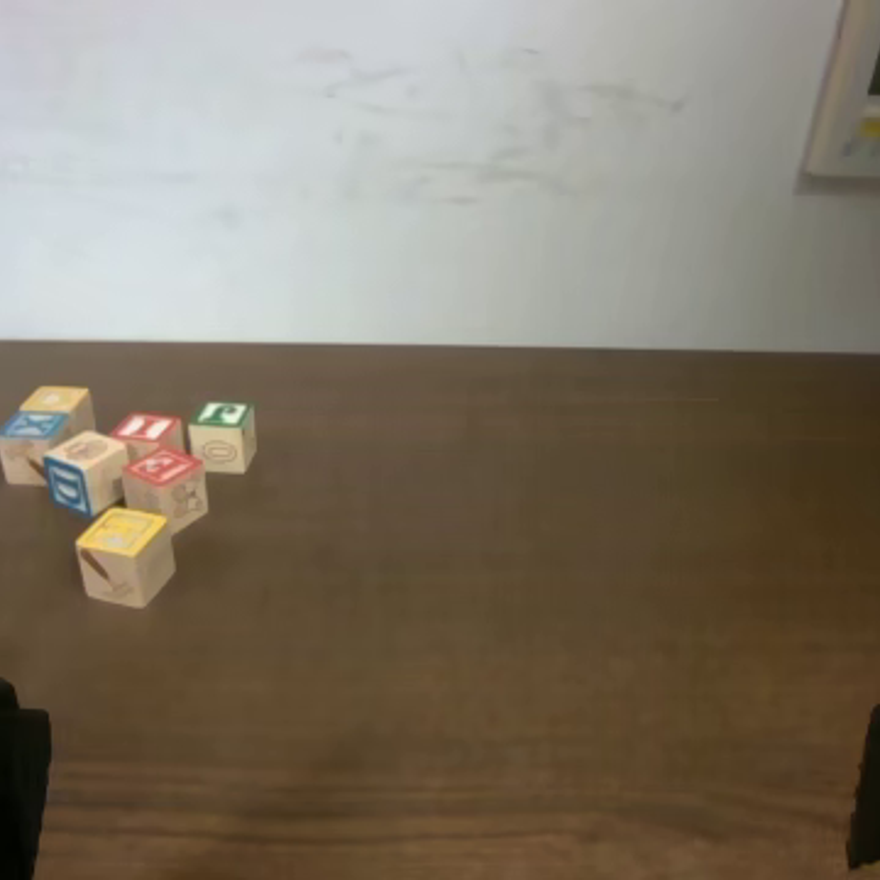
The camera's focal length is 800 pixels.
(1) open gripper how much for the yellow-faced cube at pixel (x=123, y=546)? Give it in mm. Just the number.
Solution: 39
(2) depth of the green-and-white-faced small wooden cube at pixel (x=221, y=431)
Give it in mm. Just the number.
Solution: 447
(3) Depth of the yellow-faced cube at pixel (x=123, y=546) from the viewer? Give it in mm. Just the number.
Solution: 348
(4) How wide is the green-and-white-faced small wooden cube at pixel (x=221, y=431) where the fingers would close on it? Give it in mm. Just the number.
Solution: 37
